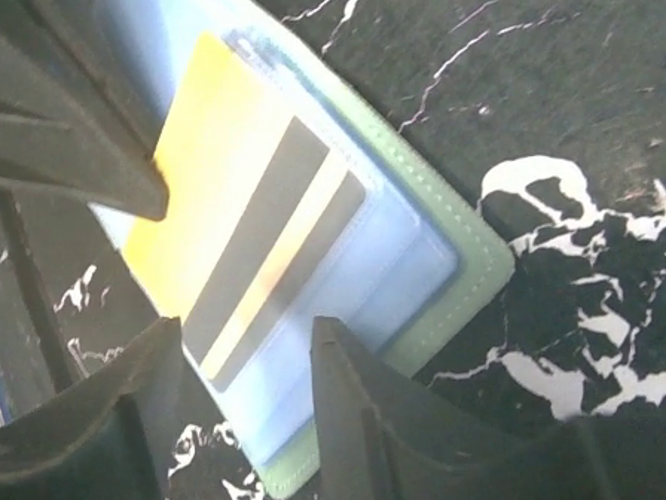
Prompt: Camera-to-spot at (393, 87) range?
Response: ~5.6 in

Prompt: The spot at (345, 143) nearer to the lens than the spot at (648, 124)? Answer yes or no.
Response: no

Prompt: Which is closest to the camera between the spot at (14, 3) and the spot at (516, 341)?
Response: the spot at (516, 341)

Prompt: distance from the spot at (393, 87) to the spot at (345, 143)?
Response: ~0.6 in

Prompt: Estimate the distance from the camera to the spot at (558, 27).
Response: ~4.7 in

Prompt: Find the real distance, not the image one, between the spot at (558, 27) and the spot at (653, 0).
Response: ~0.6 in

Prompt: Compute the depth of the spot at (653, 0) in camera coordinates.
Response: ~4.3 in

